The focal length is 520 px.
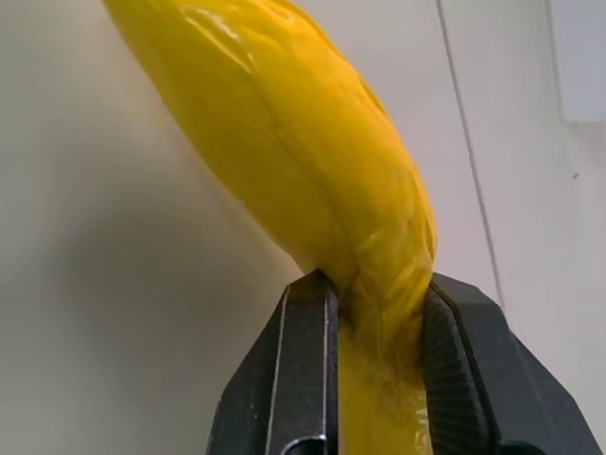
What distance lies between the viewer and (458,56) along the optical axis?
0.220 meters

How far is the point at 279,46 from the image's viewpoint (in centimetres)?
7.2

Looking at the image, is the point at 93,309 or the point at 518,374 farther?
the point at 93,309

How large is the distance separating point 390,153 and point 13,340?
0.066 metres

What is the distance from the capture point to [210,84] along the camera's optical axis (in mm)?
71

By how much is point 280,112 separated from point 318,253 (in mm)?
23

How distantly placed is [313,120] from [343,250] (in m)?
0.020

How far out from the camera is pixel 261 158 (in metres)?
0.075

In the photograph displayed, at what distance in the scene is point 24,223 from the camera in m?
0.086

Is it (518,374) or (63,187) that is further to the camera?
(63,187)

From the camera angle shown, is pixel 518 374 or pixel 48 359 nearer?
pixel 518 374

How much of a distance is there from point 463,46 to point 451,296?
0.580 feet

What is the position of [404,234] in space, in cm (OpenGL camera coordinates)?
(1.6, -0.1, -8.0)

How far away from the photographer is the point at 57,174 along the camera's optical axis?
90mm

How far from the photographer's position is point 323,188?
7.6 cm

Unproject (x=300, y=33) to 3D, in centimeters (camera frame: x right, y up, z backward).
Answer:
(0.0, 2.7, -7.4)

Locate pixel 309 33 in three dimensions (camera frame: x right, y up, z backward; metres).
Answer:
(0.001, 0.027, -0.076)

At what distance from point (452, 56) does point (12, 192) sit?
18.1cm

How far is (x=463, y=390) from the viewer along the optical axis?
0.064 m

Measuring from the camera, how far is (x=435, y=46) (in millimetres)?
201
